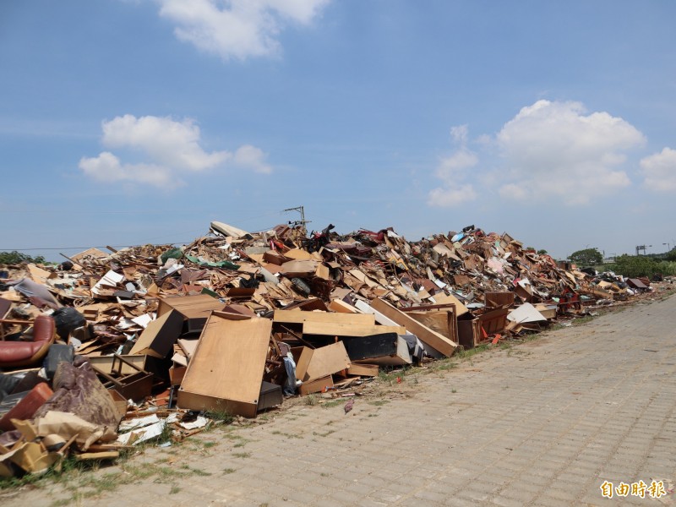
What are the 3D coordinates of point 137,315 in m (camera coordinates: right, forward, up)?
(-3.41, 7.87, -1.05)

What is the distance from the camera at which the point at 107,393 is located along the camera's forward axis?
4.71 meters

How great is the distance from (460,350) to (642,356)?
309 cm

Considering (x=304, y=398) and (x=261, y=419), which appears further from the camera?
(x=304, y=398)

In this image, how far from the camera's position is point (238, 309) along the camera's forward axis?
7332 mm

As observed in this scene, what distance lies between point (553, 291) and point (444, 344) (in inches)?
394

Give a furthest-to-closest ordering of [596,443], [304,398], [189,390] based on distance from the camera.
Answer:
[304,398], [189,390], [596,443]

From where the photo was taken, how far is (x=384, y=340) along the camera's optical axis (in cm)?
723

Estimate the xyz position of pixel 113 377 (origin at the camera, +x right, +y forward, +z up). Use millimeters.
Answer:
(-2738, 5656, -1511)

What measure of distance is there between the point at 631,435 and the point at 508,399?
1.64 m

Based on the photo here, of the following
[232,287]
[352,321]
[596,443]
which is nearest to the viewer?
[596,443]

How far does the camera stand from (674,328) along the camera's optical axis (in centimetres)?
1123

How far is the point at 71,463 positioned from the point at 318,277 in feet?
23.7

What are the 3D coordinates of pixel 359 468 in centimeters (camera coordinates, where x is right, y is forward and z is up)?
(18, 380, -176)

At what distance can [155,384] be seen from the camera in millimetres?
6016

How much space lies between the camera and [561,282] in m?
17.8

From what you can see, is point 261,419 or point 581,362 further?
point 581,362

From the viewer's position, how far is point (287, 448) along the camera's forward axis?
4.34m

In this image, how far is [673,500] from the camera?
9.96 ft

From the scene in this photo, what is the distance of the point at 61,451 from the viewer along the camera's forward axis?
3.62 m

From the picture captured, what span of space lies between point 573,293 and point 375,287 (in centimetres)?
896

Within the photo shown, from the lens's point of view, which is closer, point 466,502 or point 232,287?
point 466,502

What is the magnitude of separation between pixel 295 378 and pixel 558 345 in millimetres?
6296
